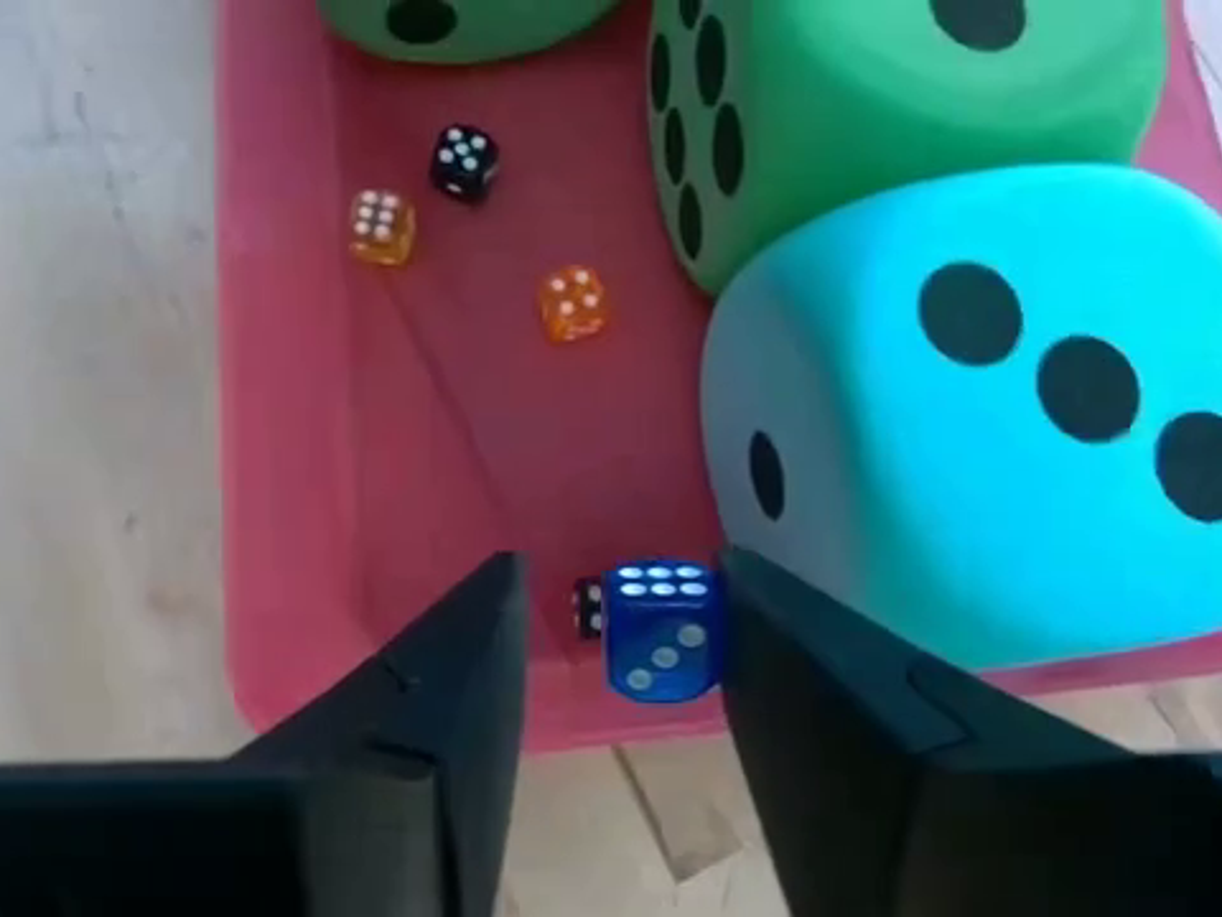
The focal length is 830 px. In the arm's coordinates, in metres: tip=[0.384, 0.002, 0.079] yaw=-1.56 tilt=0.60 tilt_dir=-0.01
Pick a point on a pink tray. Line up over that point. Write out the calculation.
Pink tray: at (439, 441)
Spot straight below the gripper: (636, 597)
Offset right in the image ≈ -0.039 m
Offset up in the image ≈ 0.042 m
Image right, in the arm's axes = (cos(yaw), sin(yaw)) = (cos(-1.56), sin(-1.56)) = (0.011, -1.000)
Image up, in the arm's axes = (-sin(yaw), cos(yaw)) = (1.000, 0.011)
Move = offset right × image right + offset up × image up = -0.039 × (0.011, -1.000) + 0.042 × (1.000, 0.011) = (0.042, 0.039) m
Goal = tip + move = (0.384, 0.002) + (0.042, 0.039) = (0.426, 0.041) m
Length of the move = √(0.042² + 0.039²) = 0.057 m
Lined up before moving (within 0.02 m)? 0.057 ≥ 0.02, so no
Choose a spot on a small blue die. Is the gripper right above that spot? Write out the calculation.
Small blue die: at (665, 594)
Spot straight below the gripper: (636, 597)
Offset right in the image ≈ 0.002 m
Offset up in the image ≈ -0.001 m
Image right, in the arm's axes = (cos(yaw), sin(yaw)) = (cos(-1.56), sin(-1.56)) = (0.011, -1.000)
Image up, in the arm's axes = (-sin(yaw), cos(yaw)) = (1.000, 0.011)
Move = offset right × image right + offset up × image up = 0.002 × (0.011, -1.000) + (-0.001) × (1.000, 0.011) = (-0.001, -0.002) m
Goal = tip + move = (0.384, 0.002) + (-0.001, -0.002) = (0.383, 0.000) m
Length of the move = √((-0.001)² + (-0.002)²) = 0.002 m
Lined up (within 0.02 m)? 0.002 < 0.02, so yes
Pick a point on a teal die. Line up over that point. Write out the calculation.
Teal die: at (1009, 416)
Spot straight below the gripper: (636, 597)
Offset right in the image ≈ 0.058 m
Offset up in the image ≈ 0.027 m
Image right, in the arm's axes = (cos(yaw), sin(yaw)) = (cos(-1.56), sin(-1.56)) = (0.011, -1.000)
Image up, in the arm's axes = (-sin(yaw), cos(yaw)) = (1.000, 0.011)
Move = offset right × image right + offset up × image up = 0.058 × (0.011, -1.000) + 0.027 × (1.000, 0.011) = (0.028, -0.058) m
Goal = tip + move = (0.384, 0.002) + (0.028, -0.058) = (0.412, -0.056) m
Length of the move = √(0.028² + (-0.058)²) = 0.064 m
Lined up before moving (within 0.02 m)? 0.064 ≥ 0.02, so no
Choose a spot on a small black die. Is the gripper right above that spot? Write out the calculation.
Small black die: at (467, 149)
Spot straight below the gripper: (636, 597)
Offset right in the image ≈ -0.032 m
Offset up in the image ≈ 0.113 m
Image right, in the arm's axes = (cos(yaw), sin(yaw)) = (cos(-1.56), sin(-1.56)) = (0.011, -1.000)
Image up, in the arm's axes = (-sin(yaw), cos(yaw)) = (1.000, 0.011)
Move = offset right × image right + offset up × image up = -0.032 × (0.011, -1.000) + 0.113 × (1.000, 0.011) = (0.113, 0.033) m
Goal = tip + move = (0.384, 0.002) + (0.113, 0.033) = (0.497, 0.035) m
Length of the move = √(0.113² + 0.033²) = 0.118 m
Lined up (within 0.02 m)? 0.118 ≥ 0.02, so no
